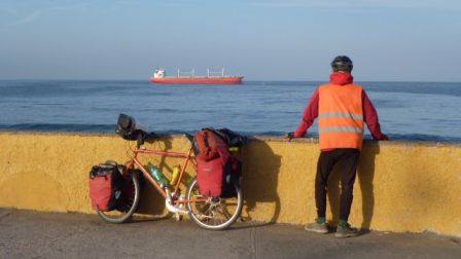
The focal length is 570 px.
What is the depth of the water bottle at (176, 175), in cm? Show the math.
Edges: (178, 164), (173, 185)
True size ≈ 21.6 cm
Apparent size = √((178 - 173)² + (185 - 164)²) = 22 px
Depth = focal length · true size / apparent size = 570 · 21.6 / 22 = 559.6 cm
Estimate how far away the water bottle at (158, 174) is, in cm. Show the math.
Edges: (148, 163), (168, 186)
True size ≈ 31.4 cm
Apparent size = √((168 - 148)² + (186 - 163)²) = 30 px
Depth = focal length · true size / apparent size = 570 · 31.4 / 30 = 596.6 cm
